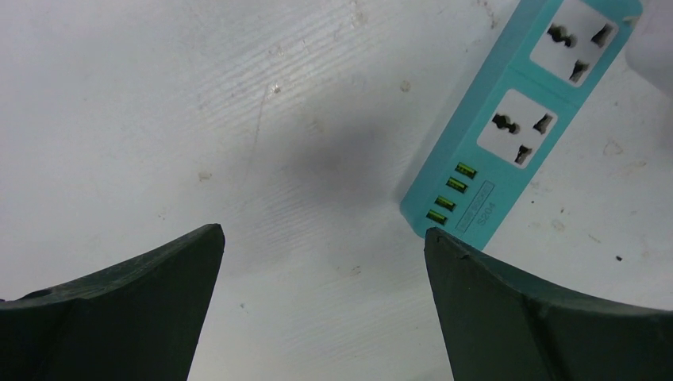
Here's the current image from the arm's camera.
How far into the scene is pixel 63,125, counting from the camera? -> From where the picture was taken, pixel 63,125 is about 20.8 cm away.
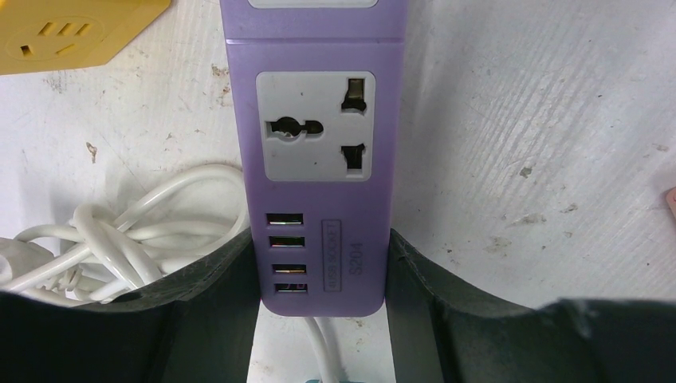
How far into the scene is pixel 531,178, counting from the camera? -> From where the picture was taken, pixel 531,178 is about 13.0 cm away.
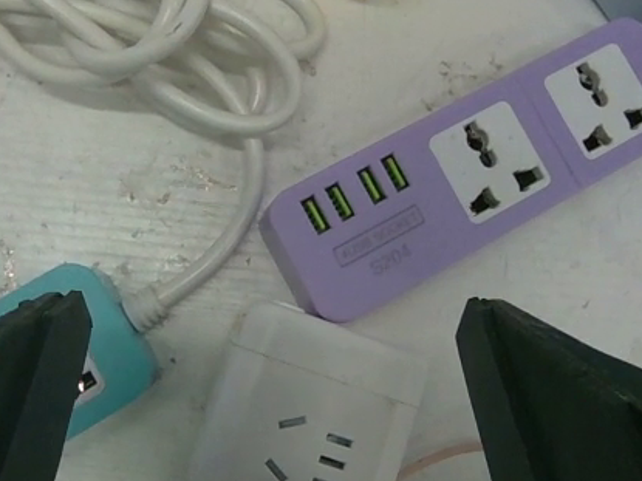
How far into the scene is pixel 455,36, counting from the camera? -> From where the picture was taken, pixel 455,36 is about 27.3 cm away.
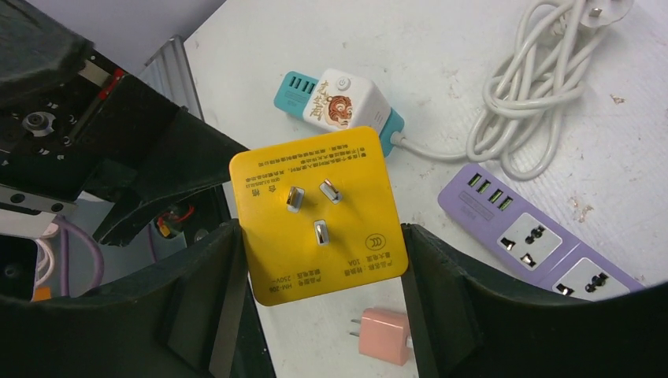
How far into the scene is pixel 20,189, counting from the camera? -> From where the picture was taken, pixel 20,189 is about 18.1 cm away.
